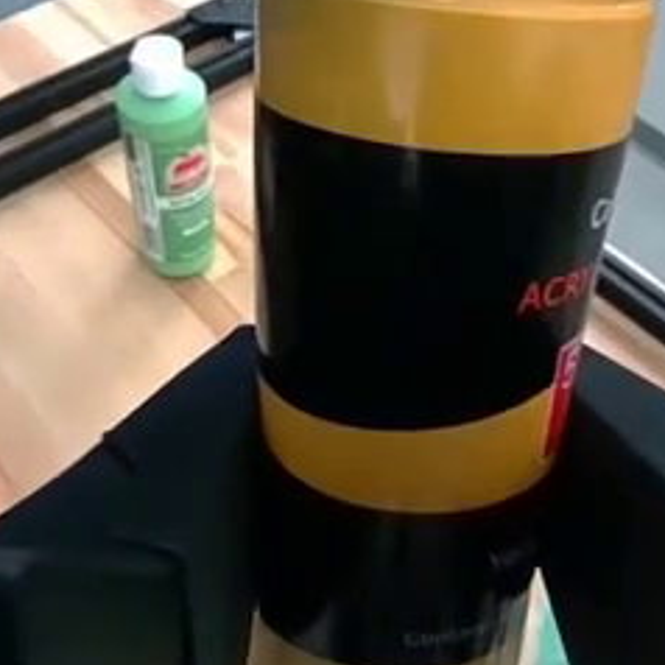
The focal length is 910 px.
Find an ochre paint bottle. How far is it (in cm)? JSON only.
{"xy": [454, 26], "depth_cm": 6.4}
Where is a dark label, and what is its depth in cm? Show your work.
Location: (428, 247)
Edges: (262, 262), (587, 295)
Span in pixels = sqrt((587 - 262)^2 + (295 - 262)^2) = 327 px
True span: about 2.8 cm
Distance = focal length * true span / span in pixels = 910 * 2.8 / 327 = 7.8 cm
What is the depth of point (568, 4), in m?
0.066
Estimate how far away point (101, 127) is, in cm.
66.2
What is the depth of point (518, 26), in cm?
6.5
